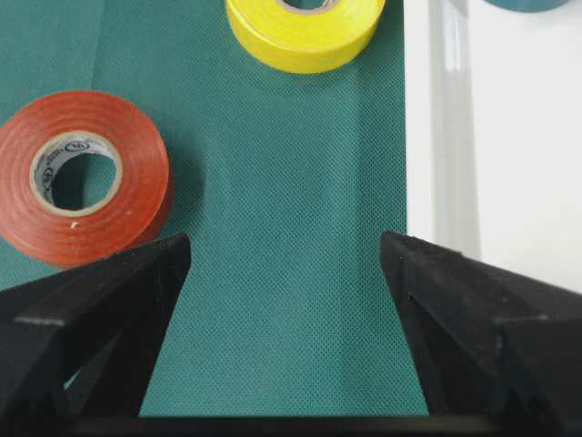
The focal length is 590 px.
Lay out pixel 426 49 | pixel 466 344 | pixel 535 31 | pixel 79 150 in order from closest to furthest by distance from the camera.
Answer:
1. pixel 466 344
2. pixel 426 49
3. pixel 79 150
4. pixel 535 31

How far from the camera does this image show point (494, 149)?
0.871ft

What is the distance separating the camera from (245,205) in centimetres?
25.7

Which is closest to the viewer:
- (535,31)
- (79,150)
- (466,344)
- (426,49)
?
(466,344)

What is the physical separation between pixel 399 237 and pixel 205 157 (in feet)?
0.46

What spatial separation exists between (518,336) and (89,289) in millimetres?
71

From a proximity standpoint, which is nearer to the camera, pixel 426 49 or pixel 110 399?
pixel 110 399

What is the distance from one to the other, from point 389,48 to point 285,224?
0.327 feet

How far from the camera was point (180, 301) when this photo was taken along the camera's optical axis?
24.5 centimetres

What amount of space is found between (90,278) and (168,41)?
0.19m

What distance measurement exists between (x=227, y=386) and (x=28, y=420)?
0.16 metres

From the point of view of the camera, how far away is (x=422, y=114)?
226mm

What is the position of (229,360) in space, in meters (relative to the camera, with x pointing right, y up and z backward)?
(-0.024, -0.054, -0.240)

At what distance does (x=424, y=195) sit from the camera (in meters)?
0.22

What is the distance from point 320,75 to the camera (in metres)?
0.28

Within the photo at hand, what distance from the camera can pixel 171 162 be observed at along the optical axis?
26.0 centimetres

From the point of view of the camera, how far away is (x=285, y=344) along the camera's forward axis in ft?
0.80

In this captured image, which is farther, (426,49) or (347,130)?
(347,130)

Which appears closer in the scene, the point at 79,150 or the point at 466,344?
the point at 466,344

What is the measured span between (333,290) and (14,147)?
14.3 cm

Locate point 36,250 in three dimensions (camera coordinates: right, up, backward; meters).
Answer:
(-0.097, -0.009, -0.228)

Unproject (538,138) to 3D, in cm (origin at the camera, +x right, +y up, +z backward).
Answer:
(11.4, 4.0, -26.8)

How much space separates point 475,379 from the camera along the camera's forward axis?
0.387 feet
